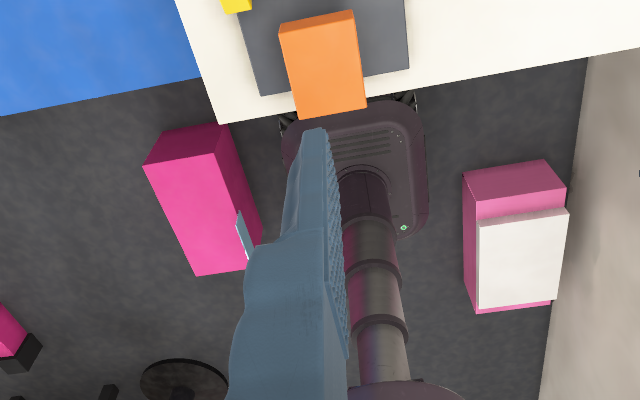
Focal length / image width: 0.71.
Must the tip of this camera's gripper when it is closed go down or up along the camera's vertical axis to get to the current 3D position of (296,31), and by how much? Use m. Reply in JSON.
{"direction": "up", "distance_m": 0.156}

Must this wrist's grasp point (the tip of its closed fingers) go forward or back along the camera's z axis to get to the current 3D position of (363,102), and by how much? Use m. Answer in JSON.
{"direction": "forward", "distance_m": 0.314}

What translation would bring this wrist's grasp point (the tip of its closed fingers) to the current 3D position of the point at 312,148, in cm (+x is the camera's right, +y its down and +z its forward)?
(-0.9, -0.3, -2.4)

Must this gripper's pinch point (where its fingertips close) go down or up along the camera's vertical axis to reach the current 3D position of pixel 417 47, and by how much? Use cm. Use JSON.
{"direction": "up", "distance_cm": 17.1}

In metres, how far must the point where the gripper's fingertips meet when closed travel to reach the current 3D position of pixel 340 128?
1.115

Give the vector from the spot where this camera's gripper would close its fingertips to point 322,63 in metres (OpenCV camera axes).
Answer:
(-0.004, -0.129, 0.288)

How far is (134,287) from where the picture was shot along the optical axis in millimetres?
1940

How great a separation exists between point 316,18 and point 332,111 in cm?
10.0

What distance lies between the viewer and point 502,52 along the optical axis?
22.47 inches

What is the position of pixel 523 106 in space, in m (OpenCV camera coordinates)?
(0.653, -0.300, 1.474)

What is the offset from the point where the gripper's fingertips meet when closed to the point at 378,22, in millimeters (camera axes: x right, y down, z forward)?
(61, -188, 329)

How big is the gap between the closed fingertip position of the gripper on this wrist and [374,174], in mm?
1172

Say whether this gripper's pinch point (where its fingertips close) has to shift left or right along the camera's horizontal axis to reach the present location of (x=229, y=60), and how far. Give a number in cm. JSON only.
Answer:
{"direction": "left", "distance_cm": 11.9}

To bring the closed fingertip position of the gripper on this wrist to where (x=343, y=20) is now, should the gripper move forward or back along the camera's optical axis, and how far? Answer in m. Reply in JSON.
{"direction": "forward", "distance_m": 0.263}

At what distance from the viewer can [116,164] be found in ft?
5.214

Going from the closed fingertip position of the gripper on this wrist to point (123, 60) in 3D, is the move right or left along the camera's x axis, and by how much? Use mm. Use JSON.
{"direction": "left", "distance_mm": 372}

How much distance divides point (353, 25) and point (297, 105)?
0.106 meters

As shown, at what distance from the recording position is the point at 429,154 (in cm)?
157.5

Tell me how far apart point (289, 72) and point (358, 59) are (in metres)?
0.075

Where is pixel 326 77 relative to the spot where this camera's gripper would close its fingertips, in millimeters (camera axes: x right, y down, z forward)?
(1, -116, 297)
